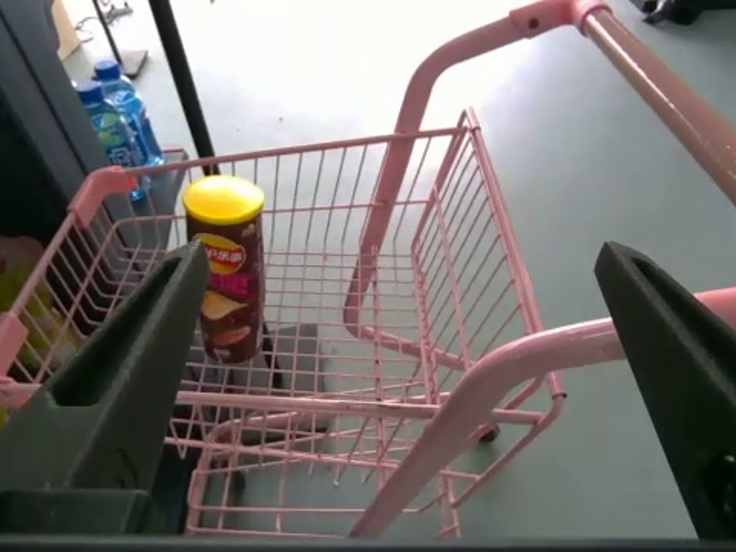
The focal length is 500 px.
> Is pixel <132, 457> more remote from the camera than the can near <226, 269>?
no
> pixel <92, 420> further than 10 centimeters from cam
no
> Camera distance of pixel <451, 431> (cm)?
28.3 centimeters
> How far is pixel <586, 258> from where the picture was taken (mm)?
1338 millimeters
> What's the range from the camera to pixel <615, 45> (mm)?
352 millimeters
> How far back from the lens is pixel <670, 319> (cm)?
9.4 centimeters
